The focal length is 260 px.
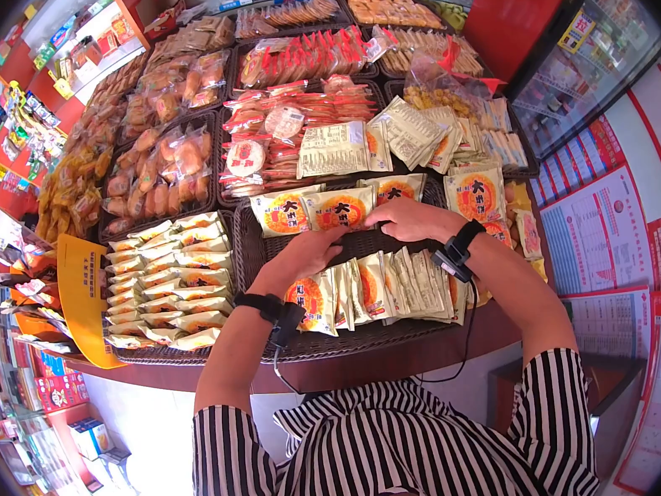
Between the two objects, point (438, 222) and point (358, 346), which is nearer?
point (438, 222)

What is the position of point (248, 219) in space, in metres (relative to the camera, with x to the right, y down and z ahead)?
(-0.150, -0.052, 0.458)

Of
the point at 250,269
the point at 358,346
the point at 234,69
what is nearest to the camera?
the point at 358,346

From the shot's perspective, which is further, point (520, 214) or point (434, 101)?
point (434, 101)

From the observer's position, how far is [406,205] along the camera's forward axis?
0.364 m

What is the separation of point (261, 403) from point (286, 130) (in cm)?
133.8

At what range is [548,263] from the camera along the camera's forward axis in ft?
4.031

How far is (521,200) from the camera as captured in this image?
526 mm

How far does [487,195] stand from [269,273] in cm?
42.2

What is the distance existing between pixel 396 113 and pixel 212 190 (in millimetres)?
401

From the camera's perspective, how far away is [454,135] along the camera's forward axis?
42.8 cm

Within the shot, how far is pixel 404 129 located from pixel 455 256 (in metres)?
0.265

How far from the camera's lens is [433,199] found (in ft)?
1.530

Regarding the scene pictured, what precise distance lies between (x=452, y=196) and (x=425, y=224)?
16.2cm

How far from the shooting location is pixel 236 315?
29.9 cm

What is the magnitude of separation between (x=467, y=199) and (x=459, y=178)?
4.4cm

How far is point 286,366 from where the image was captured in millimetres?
488

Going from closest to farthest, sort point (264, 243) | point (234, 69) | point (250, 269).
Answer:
point (250, 269) → point (264, 243) → point (234, 69)

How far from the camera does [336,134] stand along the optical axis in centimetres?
43.5

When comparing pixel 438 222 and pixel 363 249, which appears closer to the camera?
pixel 438 222

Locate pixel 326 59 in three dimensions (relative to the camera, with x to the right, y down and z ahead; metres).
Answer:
(-0.014, -0.497, 0.545)

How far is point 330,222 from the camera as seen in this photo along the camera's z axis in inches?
18.16

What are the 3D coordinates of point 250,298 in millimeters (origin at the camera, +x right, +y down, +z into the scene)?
(-108, 68, 331)
